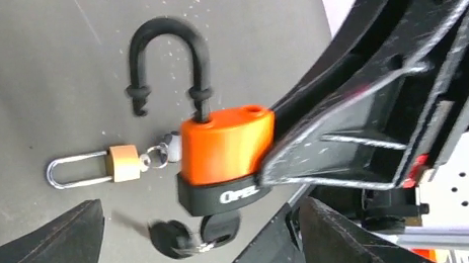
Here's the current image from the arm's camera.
1. Would the shackle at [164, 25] need a longer hook than the padlock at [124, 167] to pull it in to the camera?
no
2. If the true camera distance of the shackle were mistakenly recorded as the distance of the padlock, would the recorded value for the padlock be too high or too low?
too low
3. To bring the padlock and the gripper together by moving only the padlock, which way should it go in the camera view: left or right?
right
4. Sharing only one half of the picture, right or left, which half would mostly show the padlock?
left
5. If you slide a sheet of paper down over the printed photo from its top edge, which of the shackle or the padlock gets hidden first?
the shackle
6. If the image were displayed upside down on a monitor, which of the padlock or the shackle would a viewer see further down the screen?
the shackle
